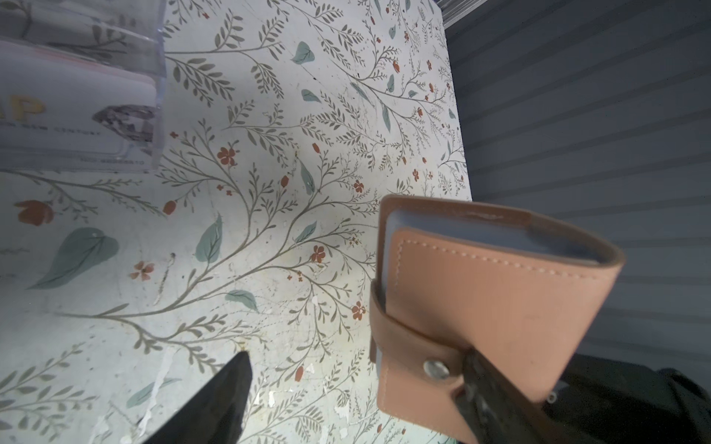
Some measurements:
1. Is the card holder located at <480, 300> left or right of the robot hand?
That's right.
